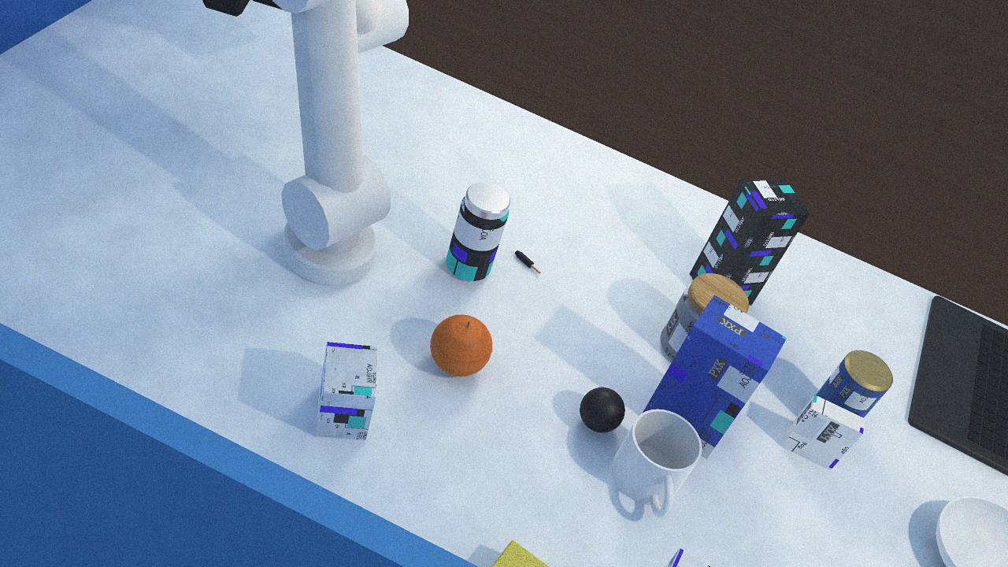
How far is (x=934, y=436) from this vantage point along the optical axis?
4.370 ft

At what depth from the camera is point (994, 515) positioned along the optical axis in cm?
122.7

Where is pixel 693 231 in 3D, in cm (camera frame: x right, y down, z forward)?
(30.3, -8.3, 152.2)

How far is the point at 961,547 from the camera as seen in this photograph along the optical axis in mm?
1209

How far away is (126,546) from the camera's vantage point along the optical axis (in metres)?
0.634

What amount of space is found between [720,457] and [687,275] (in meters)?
0.327

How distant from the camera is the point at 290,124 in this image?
1471mm

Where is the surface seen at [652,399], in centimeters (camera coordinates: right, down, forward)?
(18.9, 14.8, 120.8)

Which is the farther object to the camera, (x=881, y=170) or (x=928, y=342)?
(x=881, y=170)

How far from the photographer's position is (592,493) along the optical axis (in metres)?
1.140

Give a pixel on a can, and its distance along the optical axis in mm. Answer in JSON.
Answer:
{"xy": [857, 383], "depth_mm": 1204}

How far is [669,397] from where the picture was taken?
1.190 meters

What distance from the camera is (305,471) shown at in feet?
3.511

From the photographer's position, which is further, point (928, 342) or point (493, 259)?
point (928, 342)

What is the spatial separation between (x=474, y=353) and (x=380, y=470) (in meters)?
0.182

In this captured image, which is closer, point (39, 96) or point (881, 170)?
point (39, 96)

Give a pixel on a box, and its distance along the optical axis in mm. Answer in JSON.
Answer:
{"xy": [346, 390], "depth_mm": 1051}

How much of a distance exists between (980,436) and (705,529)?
480 millimetres

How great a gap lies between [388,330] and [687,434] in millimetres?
400
